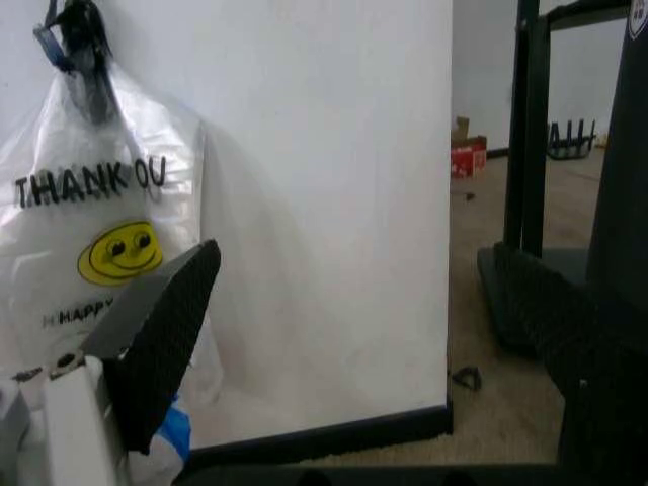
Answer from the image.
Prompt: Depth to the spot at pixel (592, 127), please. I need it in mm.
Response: Depth: 2450 mm.

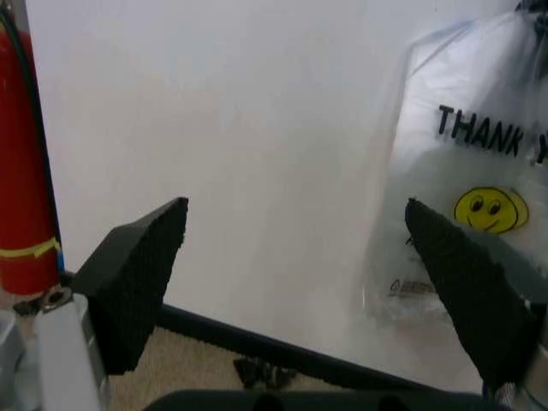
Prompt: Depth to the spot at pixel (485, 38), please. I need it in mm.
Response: Depth: 362 mm.

